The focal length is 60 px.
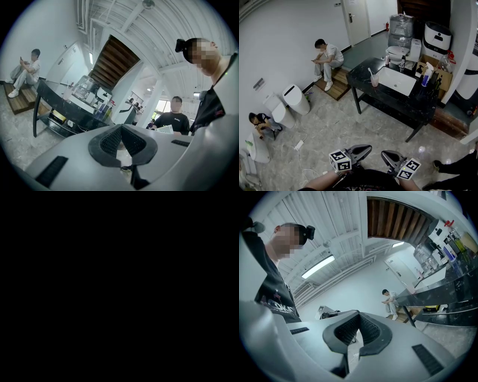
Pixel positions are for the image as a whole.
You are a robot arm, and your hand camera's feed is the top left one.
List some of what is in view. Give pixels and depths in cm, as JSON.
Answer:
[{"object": "cup", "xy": [67, 93], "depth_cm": 40.6}]

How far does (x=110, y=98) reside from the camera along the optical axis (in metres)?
2.001

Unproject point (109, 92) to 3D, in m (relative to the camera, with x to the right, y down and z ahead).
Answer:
(-0.387, -0.114, 1.964)

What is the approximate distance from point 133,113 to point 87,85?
1.768 metres

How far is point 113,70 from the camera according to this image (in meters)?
2.304

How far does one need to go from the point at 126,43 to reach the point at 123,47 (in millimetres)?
281

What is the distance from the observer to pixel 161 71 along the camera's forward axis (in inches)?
57.73

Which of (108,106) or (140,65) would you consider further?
(140,65)

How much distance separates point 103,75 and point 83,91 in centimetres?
122.8

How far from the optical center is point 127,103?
1.674 meters

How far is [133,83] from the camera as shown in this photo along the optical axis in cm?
146.6

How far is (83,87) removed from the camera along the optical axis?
1.613 m

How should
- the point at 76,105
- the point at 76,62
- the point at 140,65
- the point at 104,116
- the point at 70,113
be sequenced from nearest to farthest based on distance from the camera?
the point at 70,113 → the point at 76,105 → the point at 104,116 → the point at 140,65 → the point at 76,62

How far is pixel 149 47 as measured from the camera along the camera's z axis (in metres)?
1.210

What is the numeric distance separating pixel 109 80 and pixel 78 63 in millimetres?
2352

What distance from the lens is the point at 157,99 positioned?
1.567m

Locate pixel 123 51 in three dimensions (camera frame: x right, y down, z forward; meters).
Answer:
(0.109, -1.487, 1.596)

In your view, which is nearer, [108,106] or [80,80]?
[108,106]
